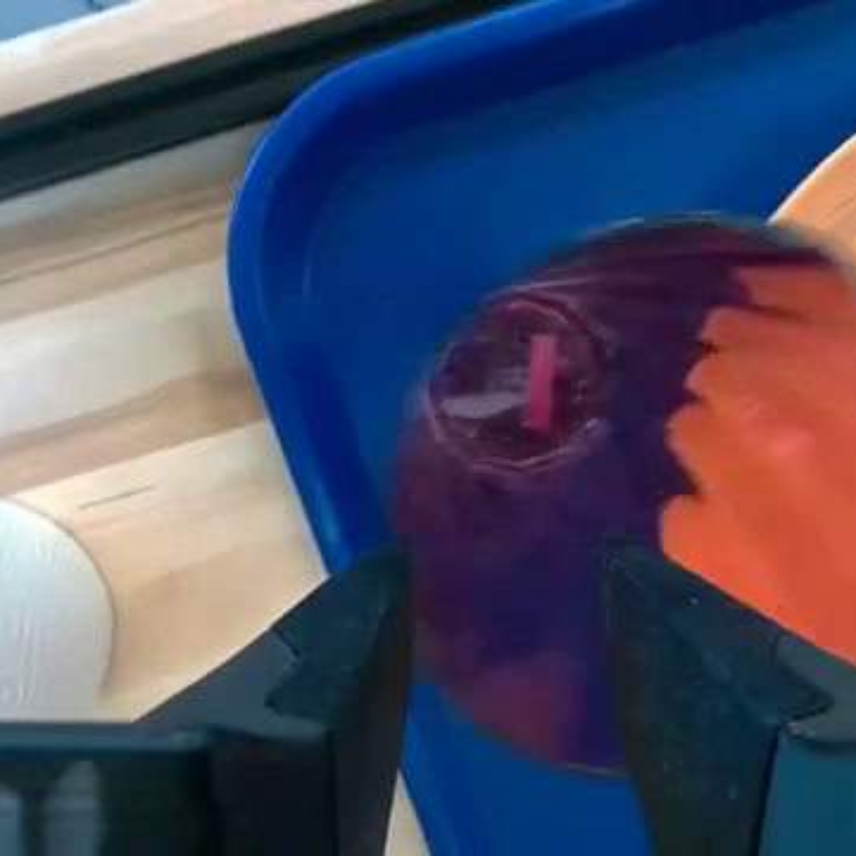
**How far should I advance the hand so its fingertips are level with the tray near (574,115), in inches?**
7.1

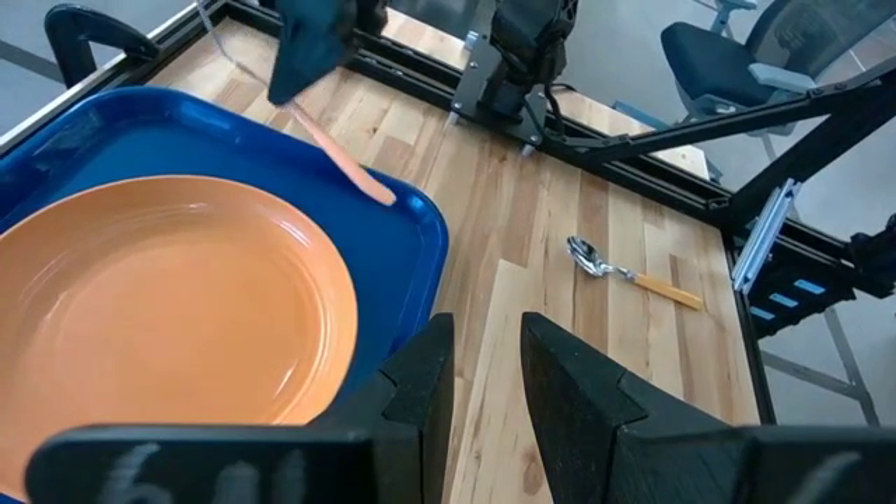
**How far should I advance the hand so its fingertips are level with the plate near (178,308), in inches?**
8.4

